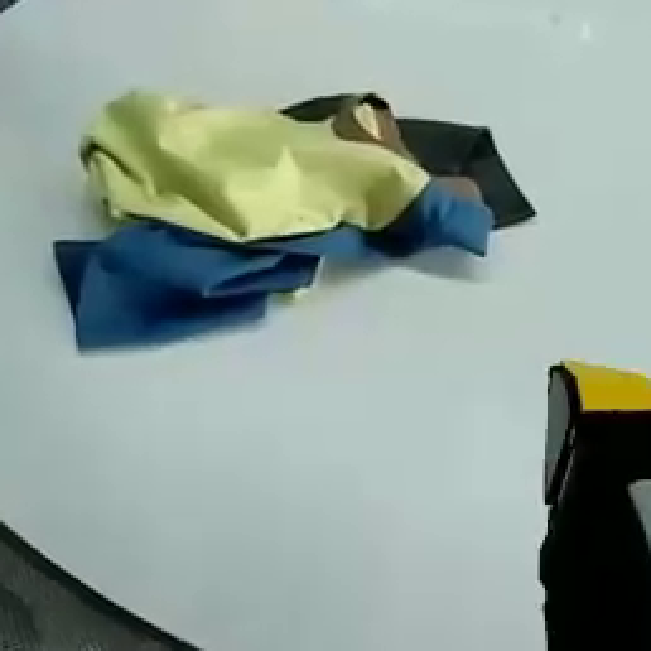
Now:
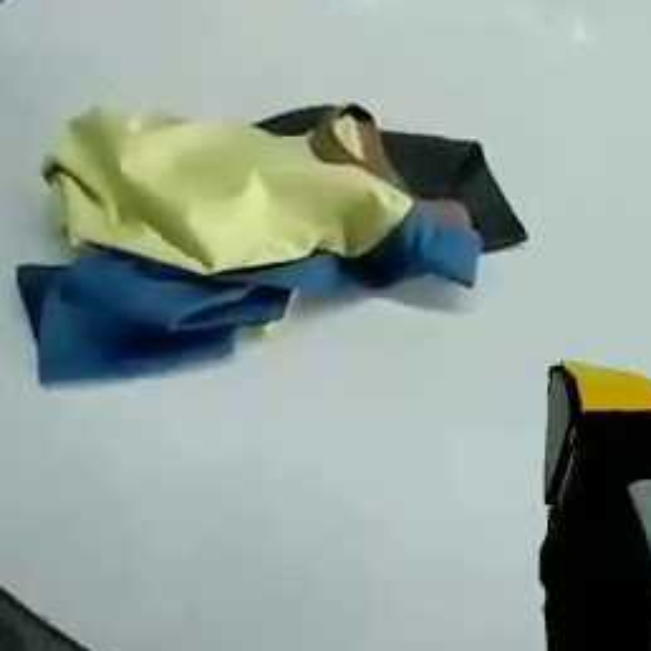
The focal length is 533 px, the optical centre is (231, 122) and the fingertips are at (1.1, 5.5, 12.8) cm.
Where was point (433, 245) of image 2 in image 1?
[450, 217]
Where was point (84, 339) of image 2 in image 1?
[123, 306]
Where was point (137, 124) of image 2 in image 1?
[173, 105]
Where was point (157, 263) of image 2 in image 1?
[194, 232]
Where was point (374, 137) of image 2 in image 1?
[391, 123]
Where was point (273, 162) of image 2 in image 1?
[300, 142]
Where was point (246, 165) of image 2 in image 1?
[276, 143]
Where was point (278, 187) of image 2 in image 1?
[307, 163]
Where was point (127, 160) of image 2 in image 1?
[165, 137]
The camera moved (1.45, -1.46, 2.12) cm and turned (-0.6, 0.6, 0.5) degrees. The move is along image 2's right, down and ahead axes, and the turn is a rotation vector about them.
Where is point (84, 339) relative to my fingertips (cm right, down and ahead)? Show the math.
In image 1: (123, 306)
Lens distortion: too large to triangulate
Depth ≈ 25.8 cm
Right of the camera ≈ -7.8 cm
Down from the camera ≈ 11.5 cm
Offset = (right, down, depth) - fingertips = (-7.8, 11.5, 25.8) - (1.1, 5.5, 12.8) = (-8.9, 6.0, 13.0) cm
Would the fingertips close on that exact spot? no
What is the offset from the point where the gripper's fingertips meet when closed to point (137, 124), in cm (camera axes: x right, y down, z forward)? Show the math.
In image 1: (173, 105)
Lens distortion: small
With the camera's turn undone = (173, 105) rotated by (0.6, -0.6, -0.5) degrees = (167, 100)
Parallax in x = 167 - 137 = 30 px
Pixels from centre = 167 - 231 = -64 px
Depth = (focal length * move right - pixels from centre * move ahead) / parallax = (533 * 1.45 - (-64) * 2.12) / 30 = (772.85 - (-135.68)) / 30 = 908.53 / 30 = 30.3 cm
Right of the camera = (x - centre x) * depth / focal length = (137 - 231) * 30.3 / 533 = -5.3 cm
Down from the camera = (y - centre y) * depth / focal length = (124 - 122) * 30.3 / 533 = 0.1 cm
Offset = (right, down, depth) - fingertips = (-5.3, 0.1, 30.3) - (1.1, 5.5, 12.8) = (-6.4, -5.4, 17.5) cm
Would the fingertips close on that exact spot? no
